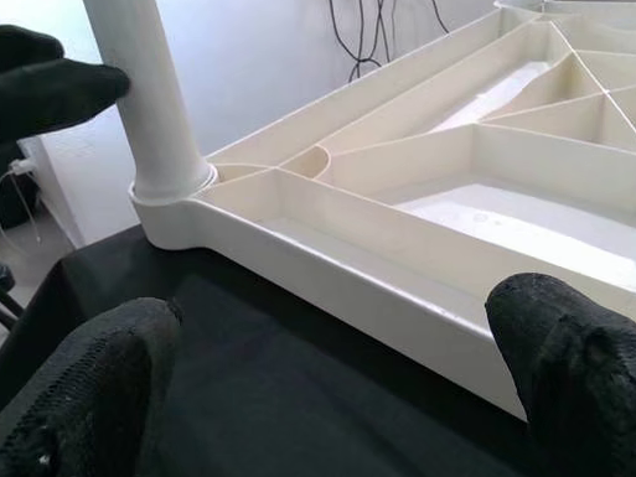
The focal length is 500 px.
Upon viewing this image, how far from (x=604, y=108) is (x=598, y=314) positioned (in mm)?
255

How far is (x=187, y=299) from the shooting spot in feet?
0.77

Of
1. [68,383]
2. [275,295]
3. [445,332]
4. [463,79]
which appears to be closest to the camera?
[68,383]

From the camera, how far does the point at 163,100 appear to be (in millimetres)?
251

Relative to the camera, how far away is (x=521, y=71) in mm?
426

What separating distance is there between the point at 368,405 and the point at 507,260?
73 mm

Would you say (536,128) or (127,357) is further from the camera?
(536,128)

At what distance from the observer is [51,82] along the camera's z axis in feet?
0.69

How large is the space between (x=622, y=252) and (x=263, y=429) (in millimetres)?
168

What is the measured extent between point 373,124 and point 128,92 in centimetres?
15.3

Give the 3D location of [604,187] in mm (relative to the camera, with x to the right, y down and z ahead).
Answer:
(137, -24, 248)

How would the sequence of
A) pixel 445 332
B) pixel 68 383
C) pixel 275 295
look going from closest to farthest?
pixel 68 383, pixel 445 332, pixel 275 295

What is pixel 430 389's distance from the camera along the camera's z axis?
180mm

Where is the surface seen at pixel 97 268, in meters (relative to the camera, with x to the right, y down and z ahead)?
(-0.122, 0.017, 0.272)

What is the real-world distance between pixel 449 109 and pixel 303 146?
0.390 ft

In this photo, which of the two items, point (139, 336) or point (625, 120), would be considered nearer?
point (139, 336)

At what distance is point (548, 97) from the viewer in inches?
13.22

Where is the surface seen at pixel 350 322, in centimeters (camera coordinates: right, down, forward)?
(1.3, 3.4, 20.4)

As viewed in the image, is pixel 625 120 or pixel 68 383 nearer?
pixel 68 383

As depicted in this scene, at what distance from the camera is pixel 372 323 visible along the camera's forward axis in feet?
0.64

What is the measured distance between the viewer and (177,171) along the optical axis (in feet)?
0.84

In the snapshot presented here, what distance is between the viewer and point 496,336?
4.00 inches
